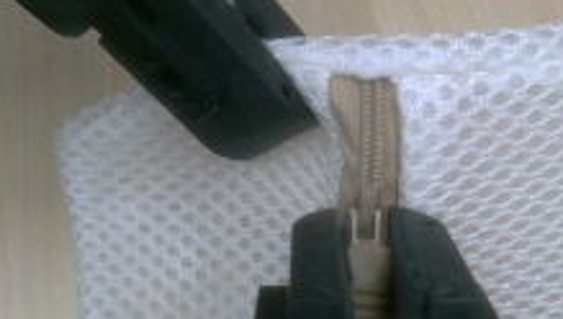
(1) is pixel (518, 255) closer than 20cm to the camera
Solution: Yes
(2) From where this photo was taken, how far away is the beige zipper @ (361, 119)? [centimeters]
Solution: The camera is 10.5cm from the beige zipper @ (361, 119).
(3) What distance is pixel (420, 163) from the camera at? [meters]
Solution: About 0.122m.
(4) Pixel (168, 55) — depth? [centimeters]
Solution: It's 10.6cm away.
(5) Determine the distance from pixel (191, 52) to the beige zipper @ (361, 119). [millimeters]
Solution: The distance is about 34mm.
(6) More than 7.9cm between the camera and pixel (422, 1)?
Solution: Yes
